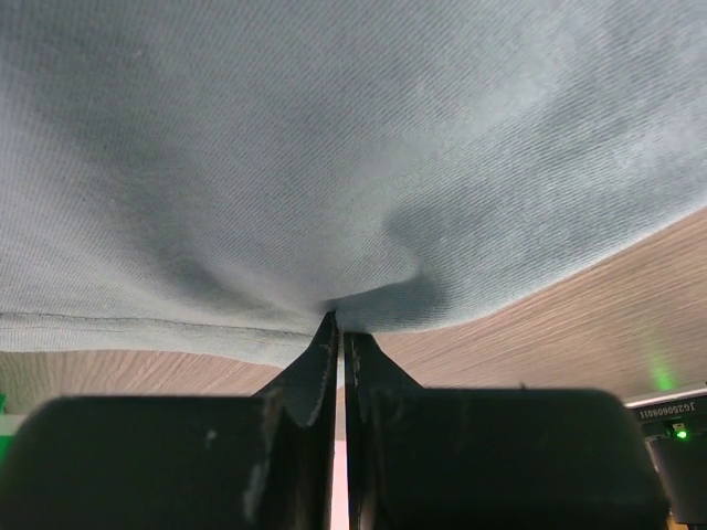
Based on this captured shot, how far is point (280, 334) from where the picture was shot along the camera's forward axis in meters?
0.16

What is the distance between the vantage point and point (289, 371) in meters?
0.09

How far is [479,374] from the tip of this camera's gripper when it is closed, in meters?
0.10

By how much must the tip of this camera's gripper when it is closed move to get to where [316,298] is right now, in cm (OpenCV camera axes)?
(-0.8, -0.9, -2.2)

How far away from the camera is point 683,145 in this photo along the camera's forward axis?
0.08m

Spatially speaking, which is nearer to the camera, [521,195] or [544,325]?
[521,195]

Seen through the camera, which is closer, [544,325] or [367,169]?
[367,169]

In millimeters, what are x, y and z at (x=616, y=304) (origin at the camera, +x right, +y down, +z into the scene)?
(89, 13, 146)

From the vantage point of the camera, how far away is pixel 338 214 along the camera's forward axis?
9.5cm

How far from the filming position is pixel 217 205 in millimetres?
91

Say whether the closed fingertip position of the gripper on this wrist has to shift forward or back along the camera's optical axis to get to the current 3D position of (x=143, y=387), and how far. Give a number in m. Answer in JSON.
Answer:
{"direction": "forward", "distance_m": 0.086}

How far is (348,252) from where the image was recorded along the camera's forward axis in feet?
0.35

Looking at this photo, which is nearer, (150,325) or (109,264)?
(109,264)

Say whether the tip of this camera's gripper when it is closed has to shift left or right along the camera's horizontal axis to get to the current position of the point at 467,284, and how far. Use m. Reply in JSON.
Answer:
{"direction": "right", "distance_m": 0.032}

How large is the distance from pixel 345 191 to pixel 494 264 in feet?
0.13

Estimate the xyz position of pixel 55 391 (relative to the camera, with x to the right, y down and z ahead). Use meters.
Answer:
(-0.168, 0.070, 0.242)

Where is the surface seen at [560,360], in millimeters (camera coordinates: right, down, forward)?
(97, 44, 202)

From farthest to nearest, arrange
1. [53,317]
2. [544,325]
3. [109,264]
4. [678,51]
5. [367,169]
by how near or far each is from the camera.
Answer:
1. [544,325]
2. [53,317]
3. [109,264]
4. [367,169]
5. [678,51]

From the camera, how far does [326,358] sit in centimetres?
10.2

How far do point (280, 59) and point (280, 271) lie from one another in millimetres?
61

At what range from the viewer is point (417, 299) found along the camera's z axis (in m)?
0.12

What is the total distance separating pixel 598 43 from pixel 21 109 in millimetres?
87

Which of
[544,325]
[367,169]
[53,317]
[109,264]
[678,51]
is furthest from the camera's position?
[544,325]

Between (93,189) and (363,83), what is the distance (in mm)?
56

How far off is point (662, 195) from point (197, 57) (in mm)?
87

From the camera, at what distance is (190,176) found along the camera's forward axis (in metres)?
0.08

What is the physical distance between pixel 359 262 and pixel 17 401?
25.7 centimetres
